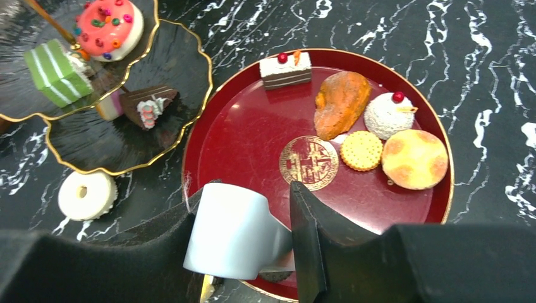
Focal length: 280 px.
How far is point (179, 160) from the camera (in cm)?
36.7
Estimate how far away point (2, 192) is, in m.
0.393
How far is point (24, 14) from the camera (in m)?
0.294
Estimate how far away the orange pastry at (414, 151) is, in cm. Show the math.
True size ≈ 6.4 cm
Edge pixels: (414, 129), (414, 189)
Size in the image = 189 − 129 = 60 px
Depth = focal length × true size ÷ size in the image = 280 × 6.4 ÷ 60 = 29.9 cm
